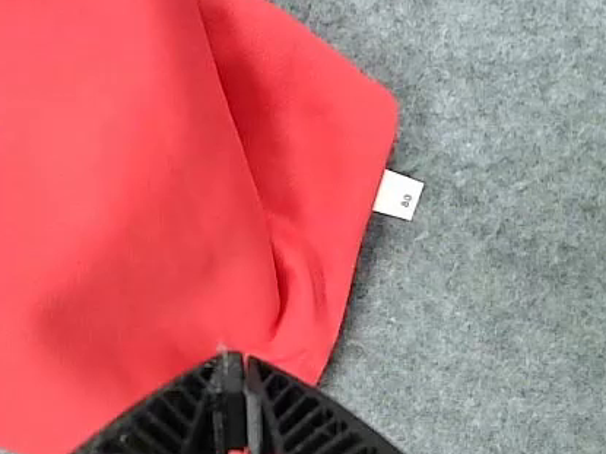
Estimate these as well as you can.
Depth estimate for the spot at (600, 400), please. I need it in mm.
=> 267 millimeters.
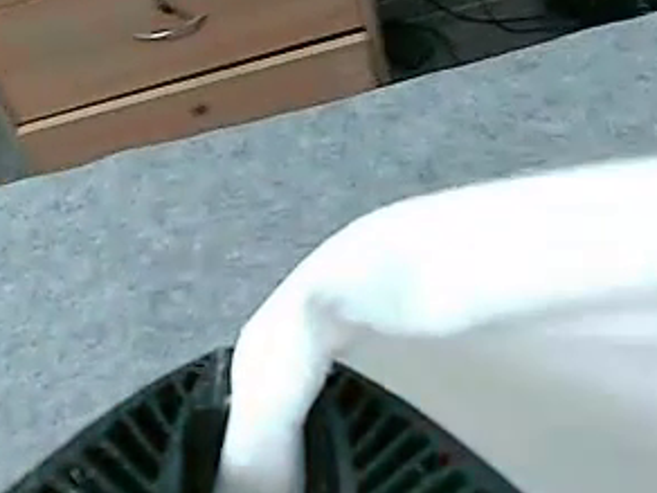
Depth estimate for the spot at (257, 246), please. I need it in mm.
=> 550 millimeters.
